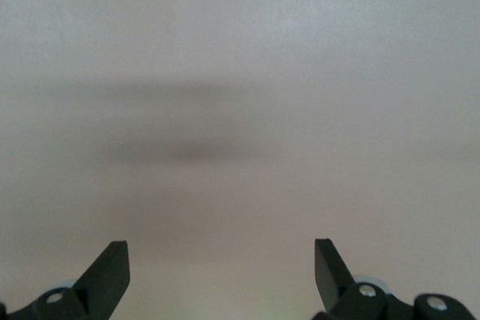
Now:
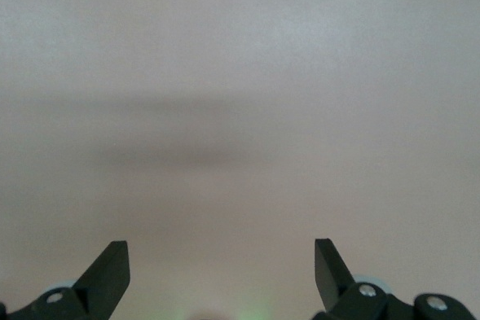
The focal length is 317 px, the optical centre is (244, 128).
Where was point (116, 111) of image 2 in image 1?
[122, 105]
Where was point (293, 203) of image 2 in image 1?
[327, 209]
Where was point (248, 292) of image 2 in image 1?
[273, 306]
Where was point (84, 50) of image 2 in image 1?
[83, 32]
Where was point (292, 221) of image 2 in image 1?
[326, 230]
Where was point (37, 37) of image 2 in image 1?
[27, 18]
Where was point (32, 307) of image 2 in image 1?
on the gripper
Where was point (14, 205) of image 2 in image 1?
[10, 211]
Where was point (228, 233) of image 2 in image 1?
[252, 242]
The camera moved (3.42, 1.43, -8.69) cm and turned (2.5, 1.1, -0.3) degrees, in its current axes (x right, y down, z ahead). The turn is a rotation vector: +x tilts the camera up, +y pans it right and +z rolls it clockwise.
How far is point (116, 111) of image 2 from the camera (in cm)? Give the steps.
In image 1: (122, 105)
Lens distortion: small
Without the rotation = (122, 105) rotated by (-2.5, -1.1, 0.3) degrees = (115, 118)
Parallax in y = 118 - 111 = 7 px, too small to triangulate
Depth by eye ≈ 58.4 cm
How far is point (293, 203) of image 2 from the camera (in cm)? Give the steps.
In image 1: (327, 209)
Lens distortion: small
Without the rotation = (327, 209) rotated by (-2.5, -1.1, 0.3) degrees = (321, 224)
Parallax in x = 321 - 293 = 28 px
Pixels from centre = 321 - 244 = 77 px
Depth = (focal length · move right - pixels from centre · move ahead) / parallax = (317 · 3.42 - 77 · (-8.69)) / 28 = (1084.14 - (-669.13)) / 28 = 1753.27 / 28 = 62.6 cm
